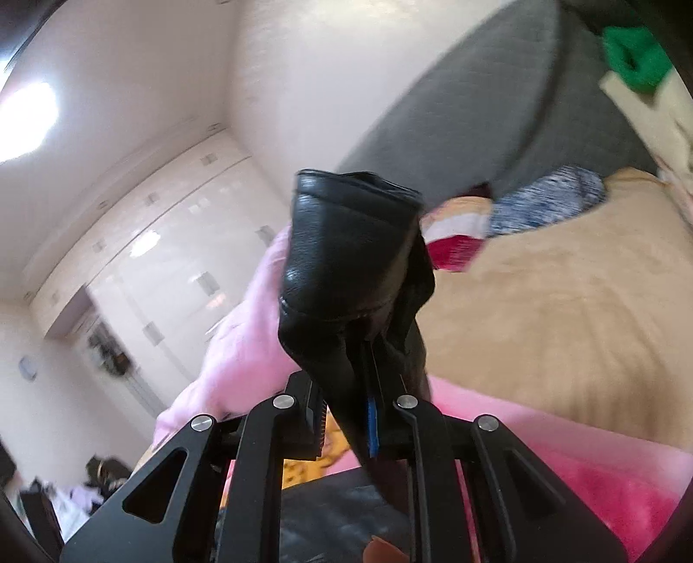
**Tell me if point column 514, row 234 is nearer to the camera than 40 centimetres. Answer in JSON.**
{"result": false}

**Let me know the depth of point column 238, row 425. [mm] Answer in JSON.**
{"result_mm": 72}

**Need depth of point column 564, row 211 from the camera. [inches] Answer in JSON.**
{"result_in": 18.2}

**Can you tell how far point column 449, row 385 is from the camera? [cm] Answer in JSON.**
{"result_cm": 35.2}

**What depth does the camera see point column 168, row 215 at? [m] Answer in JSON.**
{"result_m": 2.278}

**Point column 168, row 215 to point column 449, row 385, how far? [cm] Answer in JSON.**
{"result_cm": 291.3}

